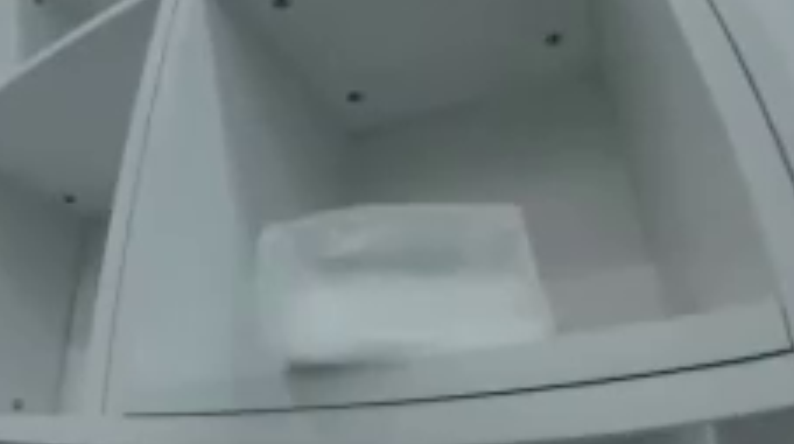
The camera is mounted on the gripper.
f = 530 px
Input: Estimate depth: the tissue pack at (400, 291).
Output: about 7.6 in
Input: What's the end-to-end length of the tissue pack at (400, 291)?
Output: about 4.3 in
